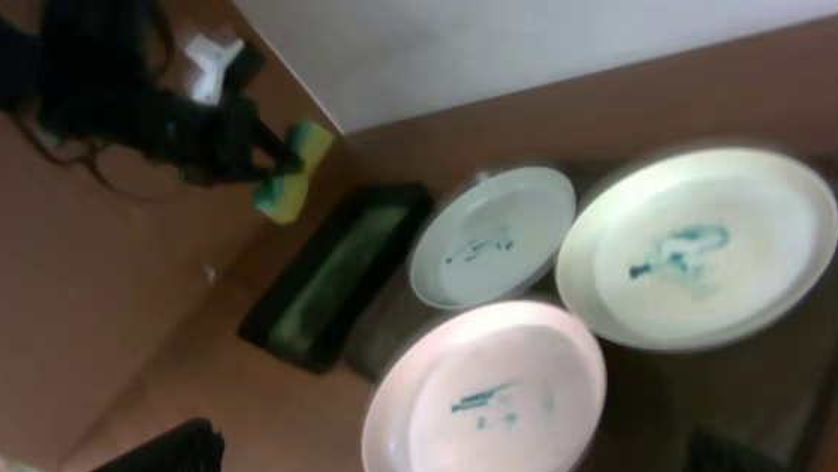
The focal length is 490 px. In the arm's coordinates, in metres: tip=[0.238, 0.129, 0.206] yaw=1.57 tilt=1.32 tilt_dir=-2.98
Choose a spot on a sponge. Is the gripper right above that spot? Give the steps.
Sponge: at (309, 149)
Where the gripper would land: below the image
Offset right in the image ≈ -0.191 m
Offset up in the image ≈ 0.381 m
Image right, in the arm's axes = (cos(yaw), sin(yaw)) = (cos(1.57), sin(1.57)) = (0.001, 1.000)
Image up, in the arm's axes = (-sin(yaw), cos(yaw)) = (-1.000, 0.001)
Move = offset right · image right + offset up · image up = -0.191 · (0.001, 1.000) + 0.381 · (-1.000, 0.001) = (-0.381, -0.191) m
Target = tip + move = (0.238, 0.129) + (-0.381, -0.191) = (-0.143, -0.062) m
Distance to move = √((-0.381)² + (-0.191)²) = 0.426 m
Lined up (within 0.02 m)? 0.426 ≥ 0.02, so no
